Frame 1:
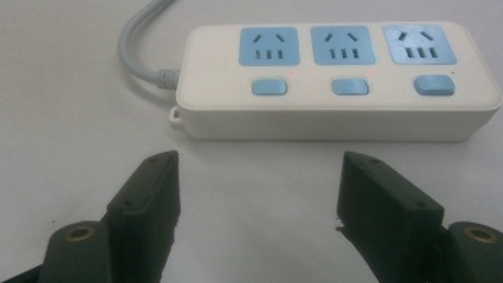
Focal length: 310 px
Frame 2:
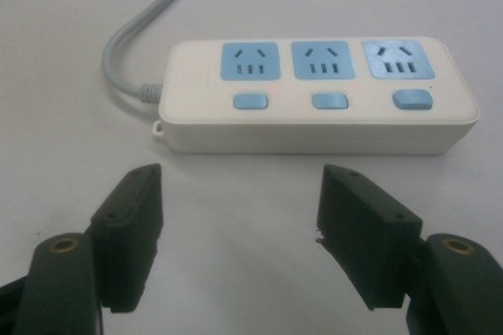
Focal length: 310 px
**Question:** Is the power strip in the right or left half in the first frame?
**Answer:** right

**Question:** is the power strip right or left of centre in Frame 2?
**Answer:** right

